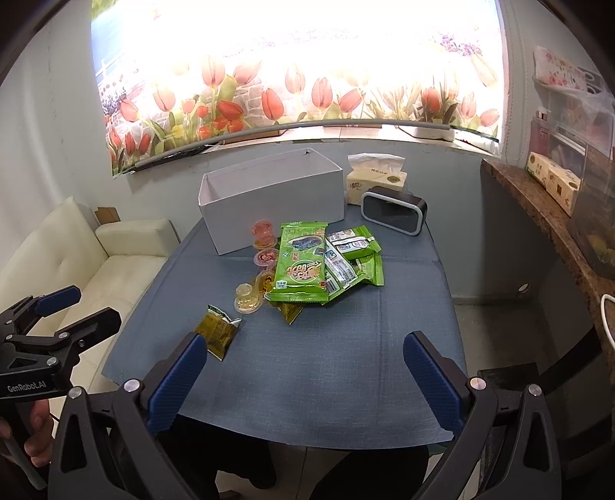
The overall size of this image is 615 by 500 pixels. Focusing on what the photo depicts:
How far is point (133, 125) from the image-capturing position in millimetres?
581

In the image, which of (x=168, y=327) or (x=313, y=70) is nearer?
(x=168, y=327)

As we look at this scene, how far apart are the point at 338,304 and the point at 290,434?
198 mm

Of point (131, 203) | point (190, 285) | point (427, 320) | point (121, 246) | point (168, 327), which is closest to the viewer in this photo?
point (427, 320)

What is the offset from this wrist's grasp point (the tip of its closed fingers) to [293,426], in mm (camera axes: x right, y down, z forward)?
(-12, 147, 96)

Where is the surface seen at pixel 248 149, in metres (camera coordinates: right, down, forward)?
(-0.176, -0.378, 0.685)

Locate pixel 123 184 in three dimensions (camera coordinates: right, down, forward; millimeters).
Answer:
(-862, -390, 844)

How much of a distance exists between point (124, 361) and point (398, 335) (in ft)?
1.454

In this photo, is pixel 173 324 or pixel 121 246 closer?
pixel 173 324

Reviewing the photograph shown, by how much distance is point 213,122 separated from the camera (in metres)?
0.598

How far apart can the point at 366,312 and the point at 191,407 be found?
0.280 meters

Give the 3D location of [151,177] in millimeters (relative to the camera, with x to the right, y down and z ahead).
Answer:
(-643, -375, 801)

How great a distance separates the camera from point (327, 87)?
511 mm

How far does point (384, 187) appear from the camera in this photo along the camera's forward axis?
18.91 inches

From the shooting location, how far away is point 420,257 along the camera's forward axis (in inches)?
15.68

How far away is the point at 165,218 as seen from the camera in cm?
93.7

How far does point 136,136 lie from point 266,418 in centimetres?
95.3

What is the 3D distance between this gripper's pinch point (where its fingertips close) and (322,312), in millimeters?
217

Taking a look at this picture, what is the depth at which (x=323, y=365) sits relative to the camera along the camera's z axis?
28.1 centimetres

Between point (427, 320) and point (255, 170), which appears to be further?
point (255, 170)

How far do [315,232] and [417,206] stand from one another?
8.15 inches

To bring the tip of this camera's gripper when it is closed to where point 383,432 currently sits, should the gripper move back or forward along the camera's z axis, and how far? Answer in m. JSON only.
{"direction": "forward", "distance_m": 0.077}

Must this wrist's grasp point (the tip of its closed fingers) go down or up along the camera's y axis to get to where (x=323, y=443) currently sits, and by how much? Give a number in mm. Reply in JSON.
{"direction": "down", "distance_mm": 159}

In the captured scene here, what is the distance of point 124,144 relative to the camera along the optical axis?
632mm

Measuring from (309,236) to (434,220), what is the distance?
574 millimetres

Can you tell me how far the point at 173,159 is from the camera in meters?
0.719

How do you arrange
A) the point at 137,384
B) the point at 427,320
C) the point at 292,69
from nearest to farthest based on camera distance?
the point at 137,384 < the point at 427,320 < the point at 292,69
